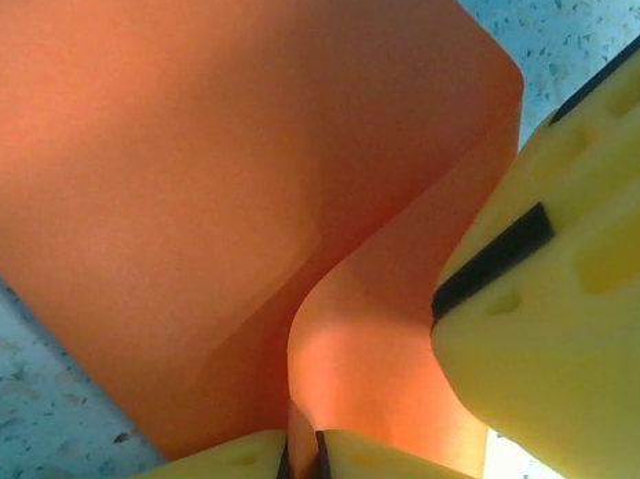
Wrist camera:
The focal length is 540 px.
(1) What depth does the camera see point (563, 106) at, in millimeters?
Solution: 90 millimeters
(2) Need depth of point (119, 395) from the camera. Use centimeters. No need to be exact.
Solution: 8 centimeters
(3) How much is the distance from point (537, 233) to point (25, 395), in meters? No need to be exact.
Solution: 0.07 meters
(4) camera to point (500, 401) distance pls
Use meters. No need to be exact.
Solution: 0.07 meters
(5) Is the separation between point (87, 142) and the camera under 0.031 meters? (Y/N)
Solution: N
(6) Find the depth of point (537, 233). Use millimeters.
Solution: 69 millimeters
